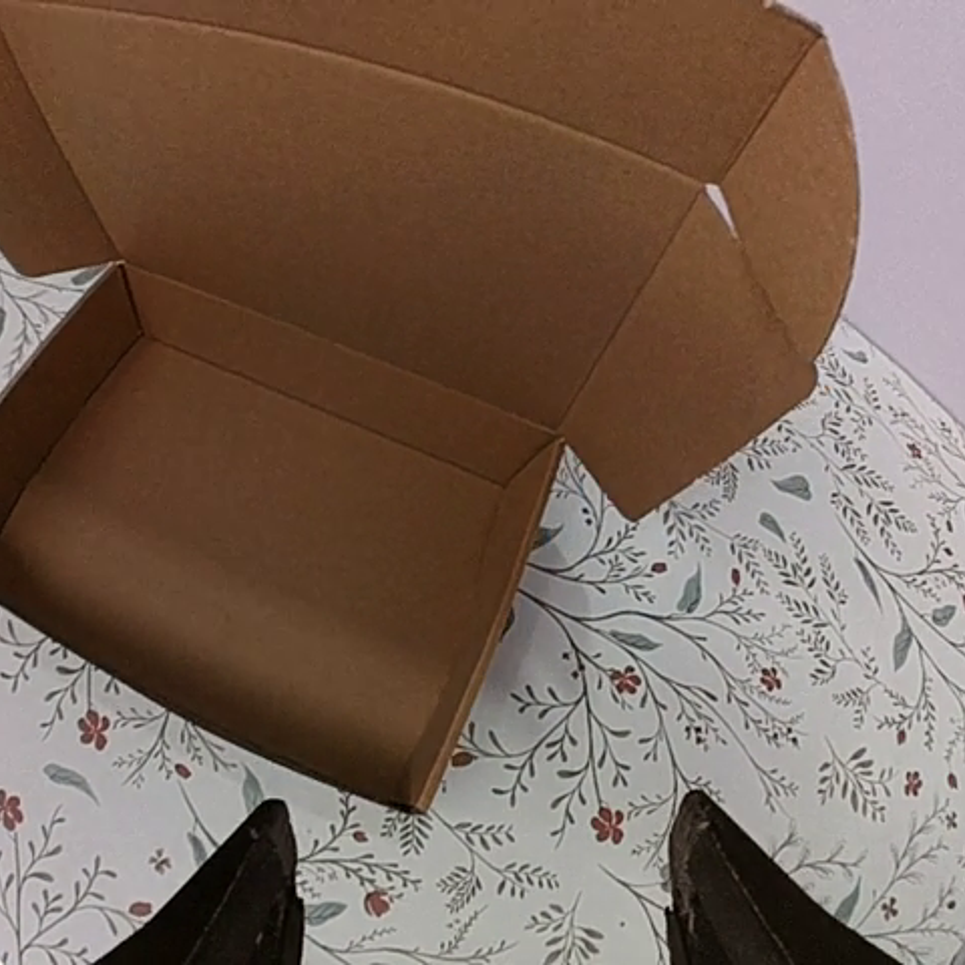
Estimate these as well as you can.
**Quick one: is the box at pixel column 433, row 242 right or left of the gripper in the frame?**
left

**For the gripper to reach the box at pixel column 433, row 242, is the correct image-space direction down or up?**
up

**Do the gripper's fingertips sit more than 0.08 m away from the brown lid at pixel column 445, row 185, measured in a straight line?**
yes

